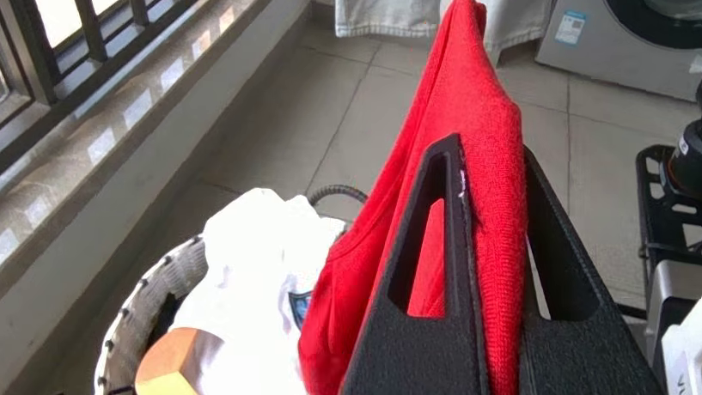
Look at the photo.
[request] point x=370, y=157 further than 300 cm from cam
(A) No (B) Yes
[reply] A
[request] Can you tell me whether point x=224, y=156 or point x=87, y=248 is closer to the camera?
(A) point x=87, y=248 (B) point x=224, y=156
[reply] A
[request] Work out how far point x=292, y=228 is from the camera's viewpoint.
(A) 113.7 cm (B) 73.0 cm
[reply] B
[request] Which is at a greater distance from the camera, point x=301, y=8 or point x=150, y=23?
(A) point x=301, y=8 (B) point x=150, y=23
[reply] A
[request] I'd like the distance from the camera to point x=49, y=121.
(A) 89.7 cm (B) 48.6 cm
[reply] A
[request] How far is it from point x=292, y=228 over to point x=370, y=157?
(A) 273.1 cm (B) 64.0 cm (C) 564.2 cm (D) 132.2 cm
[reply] B
